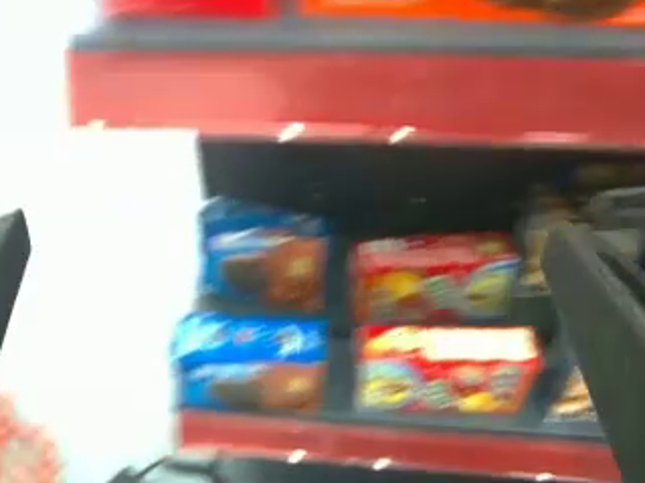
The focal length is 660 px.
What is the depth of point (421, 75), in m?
0.28
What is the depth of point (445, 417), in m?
0.56
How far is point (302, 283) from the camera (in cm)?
60.2
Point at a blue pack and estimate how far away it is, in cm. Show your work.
Pixel: (247, 358)
Endpoints: (171, 358), (325, 368)
Apparent size = sqrt((325 - 171)^2 + (368 - 358)^2) = 154 px
Actual size: about 12.4 cm
Distance from the camera = focal length * actual size / apparent size = 660 * 12.4 / 154 = 53.1 cm
